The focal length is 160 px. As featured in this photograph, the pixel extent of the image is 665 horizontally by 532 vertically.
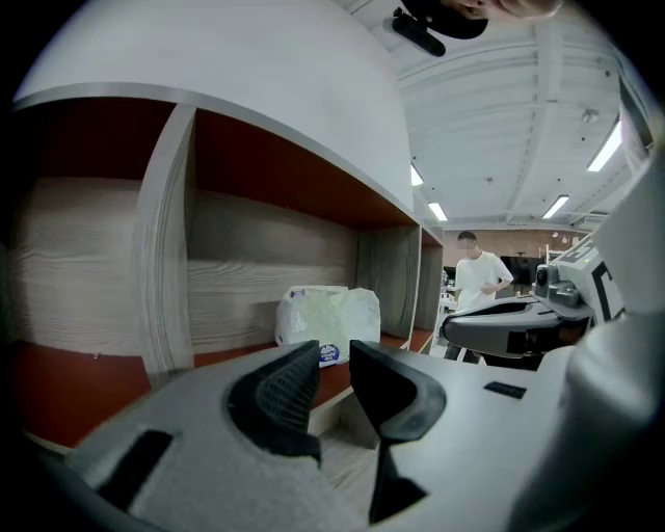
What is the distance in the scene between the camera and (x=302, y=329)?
0.16 metres

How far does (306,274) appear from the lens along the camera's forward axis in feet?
0.82

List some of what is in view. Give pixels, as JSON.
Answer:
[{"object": "person", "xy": [480, 274]}]

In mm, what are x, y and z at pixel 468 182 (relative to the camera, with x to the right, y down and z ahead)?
(2281, -1400, 1989)

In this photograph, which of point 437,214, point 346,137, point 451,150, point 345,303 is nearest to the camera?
point 345,303

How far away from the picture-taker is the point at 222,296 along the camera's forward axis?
168mm

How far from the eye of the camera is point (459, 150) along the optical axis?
138.7cm

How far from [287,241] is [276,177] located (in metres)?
0.11

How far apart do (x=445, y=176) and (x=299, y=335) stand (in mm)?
3010

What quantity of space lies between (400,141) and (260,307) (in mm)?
723

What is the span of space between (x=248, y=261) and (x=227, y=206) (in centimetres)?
7.4

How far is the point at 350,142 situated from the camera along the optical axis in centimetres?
30.3

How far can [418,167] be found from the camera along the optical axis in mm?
1972

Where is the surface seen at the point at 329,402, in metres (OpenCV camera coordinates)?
(-0.003, 0.125, 0.116)

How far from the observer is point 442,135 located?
1264 mm

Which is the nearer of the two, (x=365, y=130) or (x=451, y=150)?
(x=365, y=130)

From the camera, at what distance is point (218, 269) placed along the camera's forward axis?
164 millimetres

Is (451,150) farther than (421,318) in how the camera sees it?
Yes
